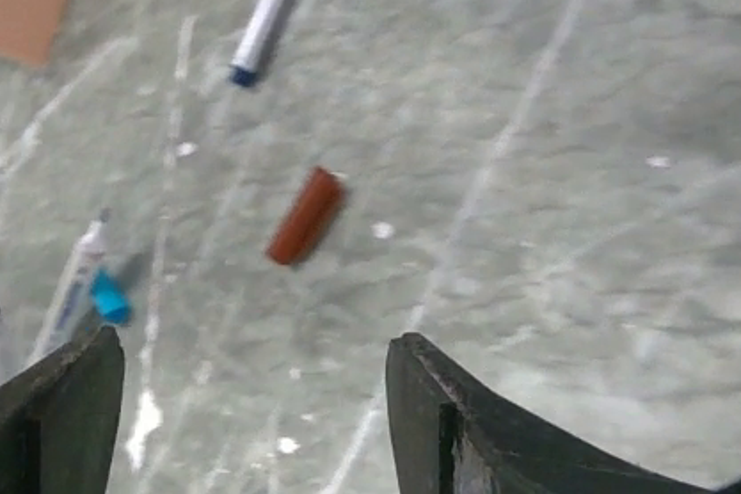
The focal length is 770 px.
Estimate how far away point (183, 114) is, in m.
0.362
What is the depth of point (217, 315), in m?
0.338
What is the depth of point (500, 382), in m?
0.262
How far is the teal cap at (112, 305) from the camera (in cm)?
37.8
